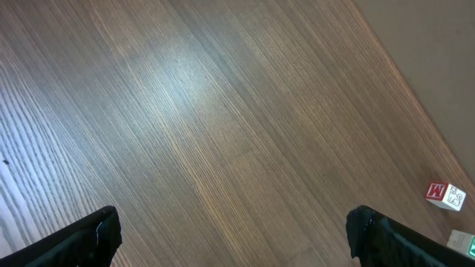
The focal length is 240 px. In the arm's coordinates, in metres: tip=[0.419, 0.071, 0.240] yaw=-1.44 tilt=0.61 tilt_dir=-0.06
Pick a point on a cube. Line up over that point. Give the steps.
Cube: at (444, 195)
Spot straight below the gripper: (214, 183)
Error right in the image ≈ 0.333 m
Error up in the image ≈ -0.017 m
Image right, in the arm's axes = (cos(yaw), sin(yaw)) = (cos(-1.44), sin(-1.44)) = (0.130, -0.991)
Image up, in the arm's axes = (-sin(yaw), cos(yaw)) = (0.991, 0.130)
Move = error right · image right + error up · image up = 0.333 · (0.130, -0.991) + (-0.017) · (0.991, 0.130) = (0.026, -0.332) m
Target = tip + move = (0.419, 0.071) + (0.026, -0.332) = (0.445, -0.261) m
Distance to move = √(0.026² + (-0.332)²) = 0.333 m
Lined up before the move (within 0.02 m)? 0.333 ≥ 0.02, so no
